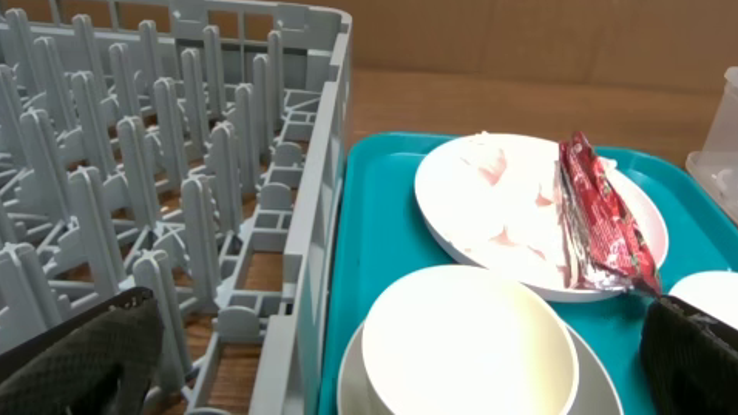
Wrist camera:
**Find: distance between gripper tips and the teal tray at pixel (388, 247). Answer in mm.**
around 254 millimeters

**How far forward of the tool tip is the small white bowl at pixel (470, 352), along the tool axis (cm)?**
around 5.9 centimeters

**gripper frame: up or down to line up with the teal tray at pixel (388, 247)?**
down

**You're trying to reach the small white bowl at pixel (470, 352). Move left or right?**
right

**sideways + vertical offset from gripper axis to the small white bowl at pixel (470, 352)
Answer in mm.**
25 millimeters to the right and 78 millimeters down

